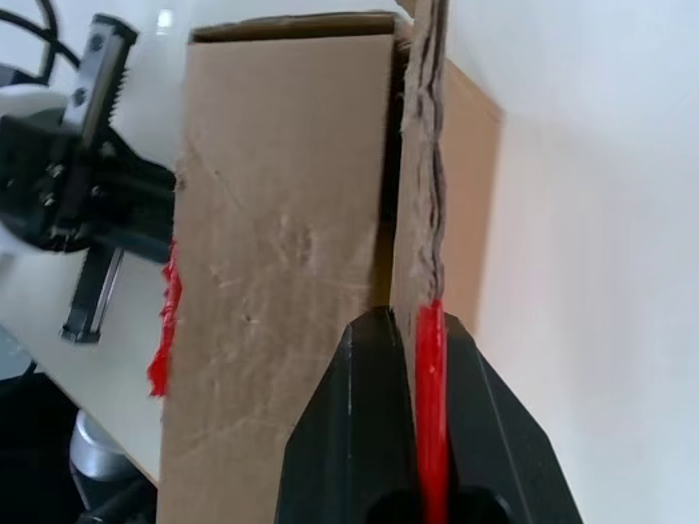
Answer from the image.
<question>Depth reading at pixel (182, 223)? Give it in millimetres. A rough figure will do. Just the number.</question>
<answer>119</answer>
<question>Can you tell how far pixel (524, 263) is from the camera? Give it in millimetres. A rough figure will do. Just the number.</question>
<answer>178</answer>
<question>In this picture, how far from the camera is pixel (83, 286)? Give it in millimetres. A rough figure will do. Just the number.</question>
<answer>215</answer>
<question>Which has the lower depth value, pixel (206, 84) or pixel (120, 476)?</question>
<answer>pixel (206, 84)</answer>
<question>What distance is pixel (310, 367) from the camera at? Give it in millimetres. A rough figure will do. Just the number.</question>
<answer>107</answer>
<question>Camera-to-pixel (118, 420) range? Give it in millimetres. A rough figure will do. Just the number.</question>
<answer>270</answer>
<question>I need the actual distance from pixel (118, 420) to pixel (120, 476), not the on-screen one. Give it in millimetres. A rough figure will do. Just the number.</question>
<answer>192</answer>
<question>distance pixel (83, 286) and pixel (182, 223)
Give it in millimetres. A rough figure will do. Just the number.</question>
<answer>120</answer>
